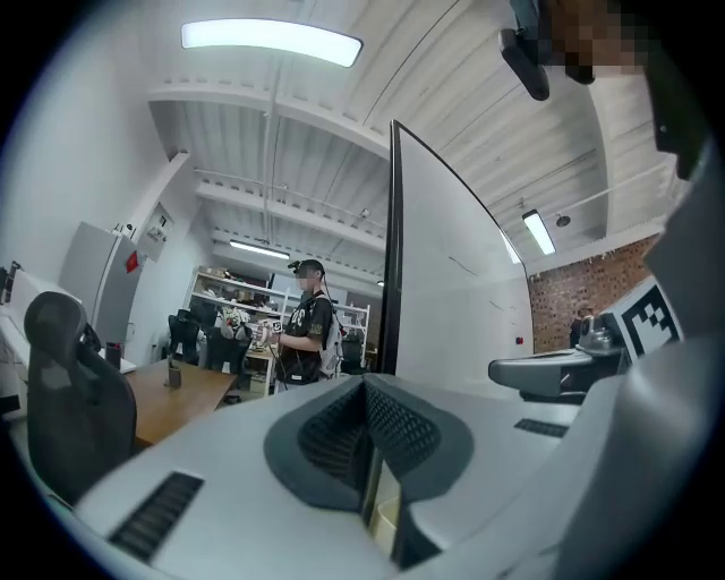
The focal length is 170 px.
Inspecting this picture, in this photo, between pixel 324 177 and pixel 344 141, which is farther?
pixel 324 177

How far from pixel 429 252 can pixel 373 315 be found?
4.942 metres

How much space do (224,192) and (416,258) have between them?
3.244m

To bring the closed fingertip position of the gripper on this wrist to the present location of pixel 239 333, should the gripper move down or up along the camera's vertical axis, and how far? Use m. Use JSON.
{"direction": "down", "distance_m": 0.465}

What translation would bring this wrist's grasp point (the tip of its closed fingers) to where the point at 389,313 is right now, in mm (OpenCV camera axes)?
(21, -24, 84)

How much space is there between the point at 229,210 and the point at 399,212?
382.7 centimetres

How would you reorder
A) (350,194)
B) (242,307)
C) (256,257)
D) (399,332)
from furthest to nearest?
(256,257) → (242,307) → (350,194) → (399,332)

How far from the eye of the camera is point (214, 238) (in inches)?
125.69

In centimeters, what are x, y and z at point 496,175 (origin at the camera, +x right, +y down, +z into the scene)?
(161.2, -137.6, 153.8)

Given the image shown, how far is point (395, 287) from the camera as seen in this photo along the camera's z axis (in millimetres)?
208

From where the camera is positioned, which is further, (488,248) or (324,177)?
(324,177)

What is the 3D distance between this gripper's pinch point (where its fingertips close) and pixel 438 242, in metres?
0.262

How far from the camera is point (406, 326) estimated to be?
0.206m

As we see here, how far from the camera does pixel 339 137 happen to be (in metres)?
1.457

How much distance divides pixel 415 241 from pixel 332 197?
8.220 ft

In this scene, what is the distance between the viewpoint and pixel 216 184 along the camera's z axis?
1.972m

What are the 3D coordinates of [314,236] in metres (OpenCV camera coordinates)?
(-1.040, -1.090, 3.426)

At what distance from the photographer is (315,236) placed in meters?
3.421

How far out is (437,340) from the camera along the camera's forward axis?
236 mm

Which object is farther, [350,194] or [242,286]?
[242,286]

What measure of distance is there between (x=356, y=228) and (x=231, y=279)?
9.721 feet

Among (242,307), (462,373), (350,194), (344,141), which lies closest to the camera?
(462,373)

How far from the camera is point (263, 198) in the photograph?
7.014 ft

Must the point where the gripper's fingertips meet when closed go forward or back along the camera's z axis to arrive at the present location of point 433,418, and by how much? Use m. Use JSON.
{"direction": "back", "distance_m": 0.051}

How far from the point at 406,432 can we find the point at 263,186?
277.5cm

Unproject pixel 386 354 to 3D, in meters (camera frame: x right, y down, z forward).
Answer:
(0.025, 0.073, 0.180)

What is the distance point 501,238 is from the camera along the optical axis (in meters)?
0.649
